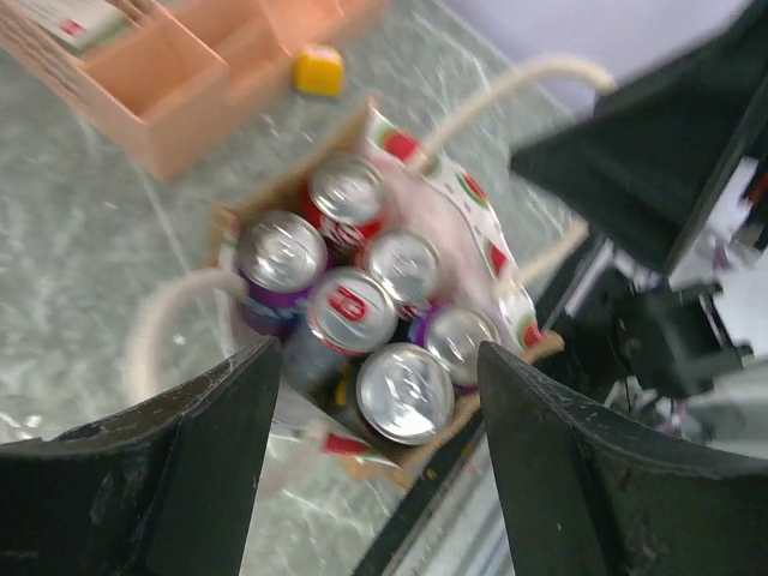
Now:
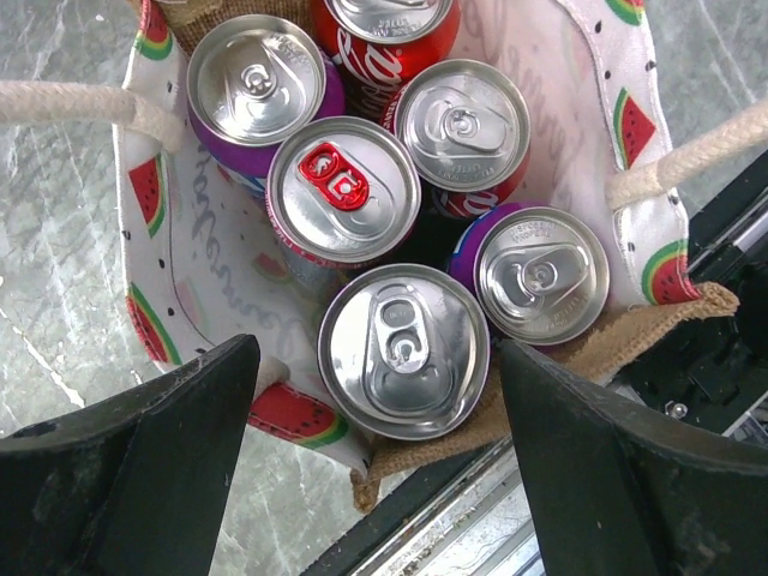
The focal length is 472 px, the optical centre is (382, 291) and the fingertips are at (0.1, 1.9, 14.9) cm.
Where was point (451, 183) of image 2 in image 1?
[405, 299]
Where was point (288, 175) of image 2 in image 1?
[319, 305]
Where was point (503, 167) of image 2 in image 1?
[430, 285]
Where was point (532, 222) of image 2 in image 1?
[452, 315]
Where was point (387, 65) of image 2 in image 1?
[354, 235]
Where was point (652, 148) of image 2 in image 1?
[507, 266]
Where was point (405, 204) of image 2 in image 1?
[385, 313]
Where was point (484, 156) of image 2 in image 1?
[419, 281]
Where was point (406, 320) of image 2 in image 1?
[403, 375]
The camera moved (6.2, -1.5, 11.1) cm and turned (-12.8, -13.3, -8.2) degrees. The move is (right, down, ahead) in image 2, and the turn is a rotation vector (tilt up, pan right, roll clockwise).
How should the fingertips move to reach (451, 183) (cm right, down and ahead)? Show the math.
In image 1: (405, 299)
Lens distortion: small
Corrected for the turn = (405, 299) rotated by (12.8, 13.3, 8.2) degrees = (526, 202)
Shift in x = 526 - 451 = 75 px
Pixels from centre = 526 - 382 = 144 px
Depth = (focal length * move right - pixels from centre * move ahead) / shift = (472 * 6.2 - 144 * 11.1) / 75 = (2926.4 - 1598.4) / 75 = 1328 / 75 = 17.7 cm
Right of the camera = (x - centre x) * depth / focal length = (451 - 382) * 17.7 / 472 = 2.6 cm
Down from the camera = (y - centre y) * depth / focal length = (183 - 291) * 17.7 / 472 = -4.0 cm
Offset = (right, down, depth) - fingertips = (2.6, -4.0, 17.7) - (0.1, 1.9, 14.9) = (2.5, -5.9, 2.8) cm
Between the fingers? no
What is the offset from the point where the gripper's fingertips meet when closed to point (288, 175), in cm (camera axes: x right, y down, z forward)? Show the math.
In image 1: (319, 305)
Lens distortion: small
Corrected for the turn = (319, 305) rotated by (12.8, 13.3, 8.2) degrees = (435, 197)
Shift in x = 435 - 288 = 147 px
Pixels from centre = 435 - 382 = 53 px
Depth = (focal length * move right - pixels from centre * move ahead) / shift = (472 * 6.2 - 53 * 11.1) / 147 = (2926.4 - 588.3) / 147 = 2338.1 / 147 = 15.9 cm
Right of the camera = (x - centre x) * depth / focal length = (288 - 382) * 15.9 / 472 = -3.2 cm
Down from the camera = (y - centre y) * depth / focal length = (175 - 291) * 15.9 / 472 = -3.9 cm
Offset = (right, down, depth) - fingertips = (-3.2, -3.9, 15.9) - (0.1, 1.9, 14.9) = (-3.3, -5.8, 1.0) cm
Between the fingers? no
